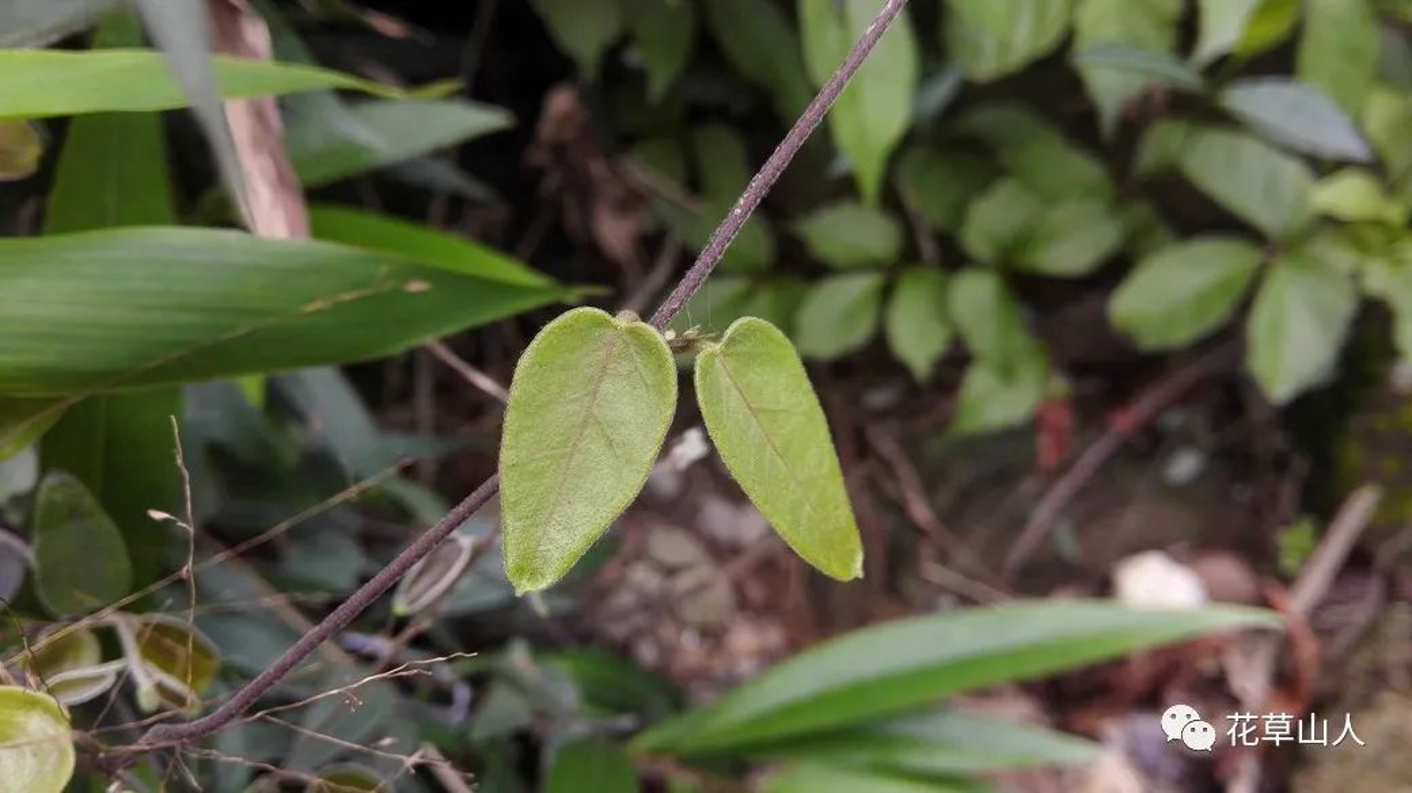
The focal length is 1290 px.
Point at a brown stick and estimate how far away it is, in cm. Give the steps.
Position in the image: (1108, 451)
Opposite edges: (1004, 566), (1233, 346)
Apparent size = sqrt((1233 - 1004)^2 + (566 - 346)^2) = 318 px
Physical size ≈ 9.0 cm
Distance from the camera = focal length * physical size / apparent size = 1290 * 9.0 / 318 = 36.5 cm
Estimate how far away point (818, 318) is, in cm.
29.2
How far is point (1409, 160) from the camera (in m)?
0.261
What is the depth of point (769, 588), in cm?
36.9
